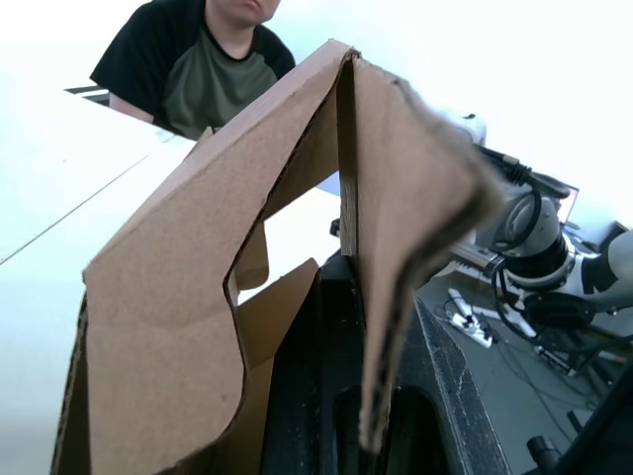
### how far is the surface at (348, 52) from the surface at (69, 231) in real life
~14.8 inches

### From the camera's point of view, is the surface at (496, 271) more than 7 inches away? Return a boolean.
True

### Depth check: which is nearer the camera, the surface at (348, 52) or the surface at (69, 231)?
The surface at (348, 52)

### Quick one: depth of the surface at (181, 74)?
~35.9 inches

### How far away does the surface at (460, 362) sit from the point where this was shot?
~2.6 inches

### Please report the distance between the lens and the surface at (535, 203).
~11.9 inches

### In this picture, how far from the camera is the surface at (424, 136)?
~2.0 inches

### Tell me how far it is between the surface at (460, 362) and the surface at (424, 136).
~1.5 inches

